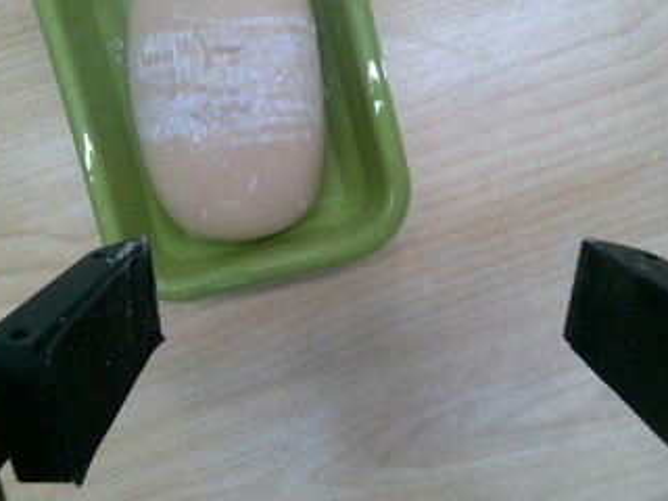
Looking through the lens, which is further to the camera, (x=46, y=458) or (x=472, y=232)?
(x=472, y=232)

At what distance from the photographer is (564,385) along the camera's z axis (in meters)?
0.175

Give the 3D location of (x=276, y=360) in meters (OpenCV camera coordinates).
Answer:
(-0.022, 0.042, 0.173)

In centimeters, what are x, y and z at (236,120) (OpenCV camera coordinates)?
(-2.7, -3.6, 12.5)

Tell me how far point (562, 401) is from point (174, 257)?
0.153m

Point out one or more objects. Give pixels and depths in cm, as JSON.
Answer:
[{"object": "dish", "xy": [374, 209], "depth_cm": 13.4}, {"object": "beige soap bar", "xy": [230, 115], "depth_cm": 12.5}]

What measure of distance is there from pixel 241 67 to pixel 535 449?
6.82 inches

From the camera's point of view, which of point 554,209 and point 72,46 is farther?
point 554,209

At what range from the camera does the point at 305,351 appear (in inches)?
6.80

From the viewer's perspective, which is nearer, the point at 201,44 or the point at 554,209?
the point at 201,44

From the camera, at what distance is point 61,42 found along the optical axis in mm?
122

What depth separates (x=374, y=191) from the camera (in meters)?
0.138

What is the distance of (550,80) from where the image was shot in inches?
6.37

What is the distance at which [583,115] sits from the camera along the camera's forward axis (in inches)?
6.44

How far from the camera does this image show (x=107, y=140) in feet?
0.427

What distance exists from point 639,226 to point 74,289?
0.182 metres

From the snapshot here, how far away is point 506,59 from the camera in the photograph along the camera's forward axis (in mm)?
160

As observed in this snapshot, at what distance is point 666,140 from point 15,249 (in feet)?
0.797
